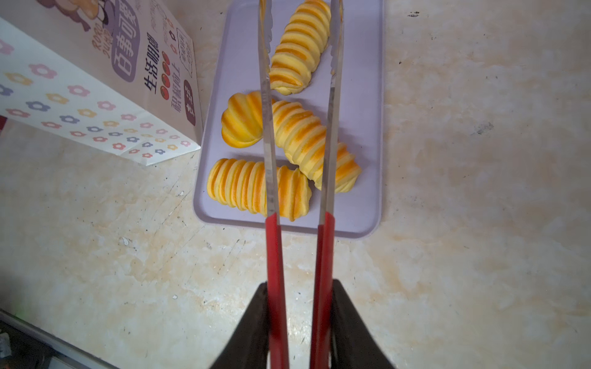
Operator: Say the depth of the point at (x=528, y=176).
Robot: Around 24.3 cm.
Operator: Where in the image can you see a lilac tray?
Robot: (x=361, y=47)
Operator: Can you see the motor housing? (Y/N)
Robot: N.
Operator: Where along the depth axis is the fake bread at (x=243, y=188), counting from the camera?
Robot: Around 26.5 cm.
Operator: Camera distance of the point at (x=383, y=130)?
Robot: Around 28.7 cm.
